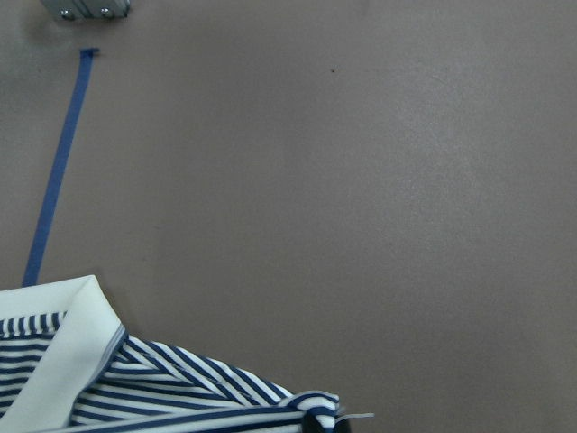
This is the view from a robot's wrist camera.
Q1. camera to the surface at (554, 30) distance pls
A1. ~28.1 cm.

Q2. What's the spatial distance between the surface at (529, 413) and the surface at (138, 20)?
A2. ~36.5 cm.

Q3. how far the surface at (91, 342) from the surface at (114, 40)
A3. ~22.3 cm.

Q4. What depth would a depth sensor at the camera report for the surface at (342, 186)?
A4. ~26.1 cm.

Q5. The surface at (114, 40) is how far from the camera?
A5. ~31.9 cm.

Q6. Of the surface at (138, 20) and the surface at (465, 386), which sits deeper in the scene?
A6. The surface at (138, 20).

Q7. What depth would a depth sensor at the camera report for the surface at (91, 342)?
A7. ~24.0 cm.

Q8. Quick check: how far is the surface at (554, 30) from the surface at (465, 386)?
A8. ~24.1 cm.

